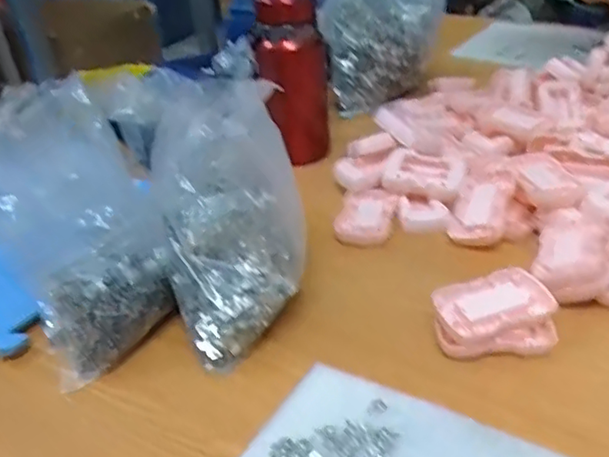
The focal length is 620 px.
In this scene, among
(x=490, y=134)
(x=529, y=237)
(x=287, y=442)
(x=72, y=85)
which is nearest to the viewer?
(x=287, y=442)

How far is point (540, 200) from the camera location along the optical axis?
1.982ft

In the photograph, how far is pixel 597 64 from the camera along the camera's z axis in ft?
2.811

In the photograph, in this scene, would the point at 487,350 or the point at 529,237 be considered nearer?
the point at 487,350

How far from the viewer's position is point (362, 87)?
914 mm

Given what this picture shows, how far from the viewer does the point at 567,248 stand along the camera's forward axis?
1.773ft

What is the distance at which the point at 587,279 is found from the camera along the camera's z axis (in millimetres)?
502

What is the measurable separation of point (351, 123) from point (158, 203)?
1.604ft

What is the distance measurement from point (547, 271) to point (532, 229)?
0.097m

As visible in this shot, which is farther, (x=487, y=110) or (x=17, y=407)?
(x=487, y=110)

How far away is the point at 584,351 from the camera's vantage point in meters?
0.475

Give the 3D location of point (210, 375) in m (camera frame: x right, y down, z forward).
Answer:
(-0.074, 0.115, 0.485)

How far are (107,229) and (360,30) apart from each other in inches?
21.08

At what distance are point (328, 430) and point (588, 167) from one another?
1.356 ft

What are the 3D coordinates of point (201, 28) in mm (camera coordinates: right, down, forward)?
(-195, -379, 1165)

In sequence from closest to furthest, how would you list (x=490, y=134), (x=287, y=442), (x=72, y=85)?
1. (x=287, y=442)
2. (x=72, y=85)
3. (x=490, y=134)

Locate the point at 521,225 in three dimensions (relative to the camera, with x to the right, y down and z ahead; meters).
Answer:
(0.216, -0.003, 0.613)

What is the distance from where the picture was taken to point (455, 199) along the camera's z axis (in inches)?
25.53

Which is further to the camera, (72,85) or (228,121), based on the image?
(72,85)

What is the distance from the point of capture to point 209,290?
50.2 cm

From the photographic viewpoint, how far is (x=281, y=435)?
1.385 ft

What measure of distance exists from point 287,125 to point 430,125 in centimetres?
18.2

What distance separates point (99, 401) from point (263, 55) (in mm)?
459
